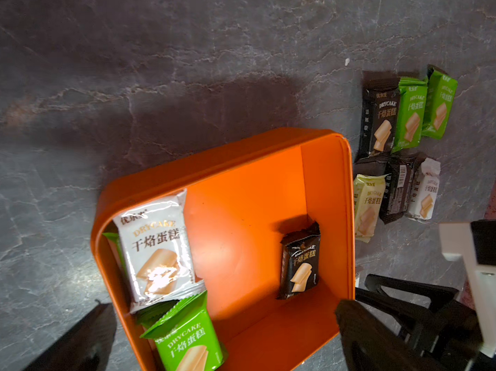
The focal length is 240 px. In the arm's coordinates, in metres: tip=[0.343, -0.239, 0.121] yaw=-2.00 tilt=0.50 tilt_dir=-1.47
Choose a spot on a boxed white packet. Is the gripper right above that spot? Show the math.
Boxed white packet: at (157, 252)
Spot straight below the gripper: (180, 237)
Gap right in the picture ≈ -0.016 m
Gap up in the picture ≈ -0.008 m
Picture right, in the arm's axes = (cos(yaw), sin(yaw)) = (cos(-2.00), sin(-2.00)) = (-0.416, -0.909)
Picture up, in the arm's axes = (-sin(yaw), cos(yaw)) = (0.909, -0.416)
Move = gap right × picture right + gap up × picture up = -0.016 × (-0.416, -0.909) + (-0.008) × (0.909, -0.416) = (-0.001, 0.018) m
Goal = tip + move = (0.343, -0.239) + (-0.001, 0.018) = (0.342, -0.221) m
Length of the move = √((-0.001)² + 0.018²) = 0.018 m
Lined up (within 0.02 m)? 0.018 < 0.02, so yes
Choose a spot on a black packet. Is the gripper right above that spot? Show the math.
Black packet: at (300, 262)
Spot straight below the gripper: (180, 237)
Gap right in the picture ≈ 0.124 m
Gap up in the picture ≈ -0.059 m
Picture right, in the arm's axes = (cos(yaw), sin(yaw)) = (cos(-2.00), sin(-2.00)) = (-0.416, -0.909)
Picture up, in the arm's axes = (-sin(yaw), cos(yaw)) = (0.909, -0.416)
Move = gap right × picture right + gap up × picture up = 0.124 × (-0.416, -0.909) + (-0.059) × (0.909, -0.416) = (-0.105, -0.088) m
Goal = tip + move = (0.343, -0.239) + (-0.105, -0.088) = (0.238, -0.327) m
Length of the move = √((-0.105)² + (-0.088)²) = 0.137 m
Lined up (within 0.02 m)? 0.137 ≥ 0.02, so no
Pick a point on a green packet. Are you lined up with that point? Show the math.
Green packet: at (188, 346)
Spot straight below the gripper: (180, 237)
Gap right in the picture ≈ 0.002 m
Gap up in the picture ≈ -0.088 m
Picture right, in the arm's axes = (cos(yaw), sin(yaw)) = (cos(-2.00), sin(-2.00)) = (-0.416, -0.909)
Picture up, in the arm's axes = (-sin(yaw), cos(yaw)) = (0.909, -0.416)
Move = gap right × picture right + gap up × picture up = 0.002 × (-0.416, -0.909) + (-0.088) × (0.909, -0.416) = (-0.081, 0.035) m
Goal = tip + move = (0.343, -0.239) + (-0.081, 0.035) = (0.262, -0.204) m
Length of the move = √((-0.081)² + 0.035²) = 0.088 m
Lined up (within 0.02 m)? 0.088 ≥ 0.02, so no
